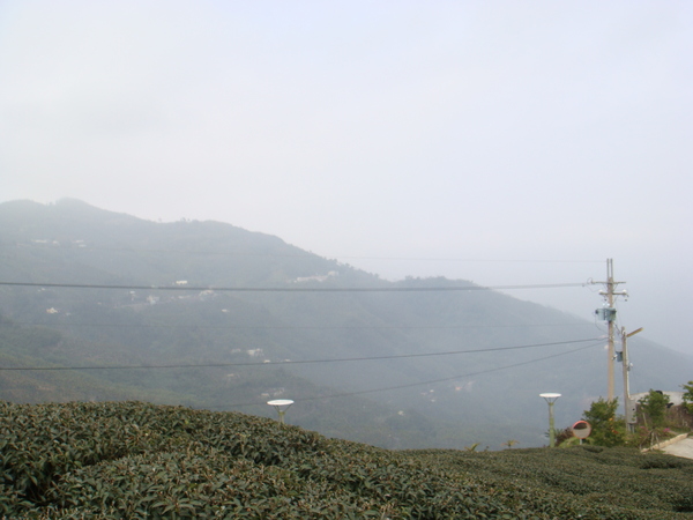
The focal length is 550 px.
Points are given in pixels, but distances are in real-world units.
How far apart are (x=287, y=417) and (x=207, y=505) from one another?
66.1 meters

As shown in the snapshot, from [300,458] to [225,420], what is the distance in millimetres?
1402

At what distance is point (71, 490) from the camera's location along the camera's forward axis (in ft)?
12.5

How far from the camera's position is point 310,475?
4.43 m

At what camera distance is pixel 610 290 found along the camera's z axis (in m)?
23.2

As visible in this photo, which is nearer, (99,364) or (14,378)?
(14,378)

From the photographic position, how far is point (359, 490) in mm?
4176

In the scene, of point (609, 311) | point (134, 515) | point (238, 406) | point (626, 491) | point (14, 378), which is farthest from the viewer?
point (238, 406)

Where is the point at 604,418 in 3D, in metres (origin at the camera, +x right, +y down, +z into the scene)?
(8.95, 5.50, 18.97)

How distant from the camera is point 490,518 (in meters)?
4.03

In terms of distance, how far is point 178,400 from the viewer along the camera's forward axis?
66.0m

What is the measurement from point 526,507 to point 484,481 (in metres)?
0.93

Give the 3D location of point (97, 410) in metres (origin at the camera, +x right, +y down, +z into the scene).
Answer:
(-2.65, 1.60, 5.82)

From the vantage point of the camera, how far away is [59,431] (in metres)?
4.58

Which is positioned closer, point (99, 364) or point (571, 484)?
point (571, 484)

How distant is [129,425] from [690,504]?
741cm

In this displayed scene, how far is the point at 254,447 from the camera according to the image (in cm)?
494

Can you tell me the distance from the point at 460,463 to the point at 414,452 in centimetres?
220

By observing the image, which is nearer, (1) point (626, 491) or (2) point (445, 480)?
(2) point (445, 480)

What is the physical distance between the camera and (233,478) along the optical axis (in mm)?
3789

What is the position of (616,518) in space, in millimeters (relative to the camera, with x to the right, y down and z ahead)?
(2371, 2270, 4812)

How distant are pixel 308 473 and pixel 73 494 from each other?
174 centimetres

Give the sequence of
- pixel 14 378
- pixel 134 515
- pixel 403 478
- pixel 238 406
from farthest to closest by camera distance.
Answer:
pixel 238 406 → pixel 14 378 → pixel 403 478 → pixel 134 515
